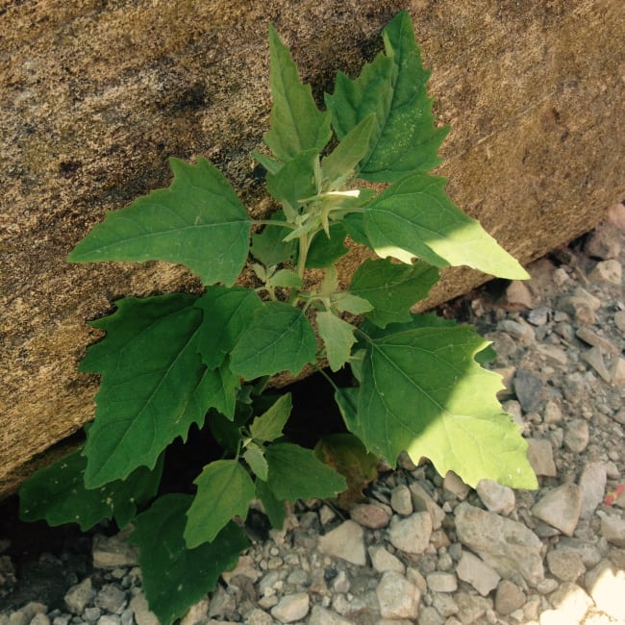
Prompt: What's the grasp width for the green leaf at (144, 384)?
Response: 3.5 inches

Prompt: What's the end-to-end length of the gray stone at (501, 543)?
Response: 2.2 inches

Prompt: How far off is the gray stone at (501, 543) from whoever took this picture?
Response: 25.0 inches

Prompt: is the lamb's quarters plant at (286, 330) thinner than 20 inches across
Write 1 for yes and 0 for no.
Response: 1

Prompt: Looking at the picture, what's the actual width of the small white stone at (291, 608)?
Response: 0.5 inches

